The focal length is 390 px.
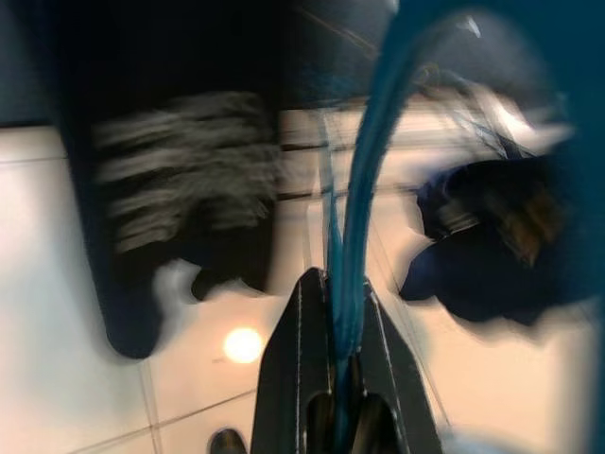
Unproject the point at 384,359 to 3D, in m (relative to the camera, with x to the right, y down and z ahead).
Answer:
(0.014, 0.025, 0.072)

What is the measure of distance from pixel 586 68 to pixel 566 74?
0.70 inches

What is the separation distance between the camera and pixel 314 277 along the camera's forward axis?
8.9cm

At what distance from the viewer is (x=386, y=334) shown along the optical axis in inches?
3.06

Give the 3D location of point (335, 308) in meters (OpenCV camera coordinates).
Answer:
(0.006, 0.017, 0.080)

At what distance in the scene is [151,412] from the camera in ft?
2.312

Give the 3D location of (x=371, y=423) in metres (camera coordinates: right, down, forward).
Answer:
(0.011, 0.034, 0.067)

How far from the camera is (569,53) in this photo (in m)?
0.081

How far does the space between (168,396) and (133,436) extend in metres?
0.083

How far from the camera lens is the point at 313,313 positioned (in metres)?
0.081

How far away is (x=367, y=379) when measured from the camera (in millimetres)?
68

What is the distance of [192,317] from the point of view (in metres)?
0.794

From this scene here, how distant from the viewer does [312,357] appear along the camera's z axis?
7.3 cm

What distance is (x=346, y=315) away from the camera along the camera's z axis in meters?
0.078

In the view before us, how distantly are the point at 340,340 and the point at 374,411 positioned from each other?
0.014 meters
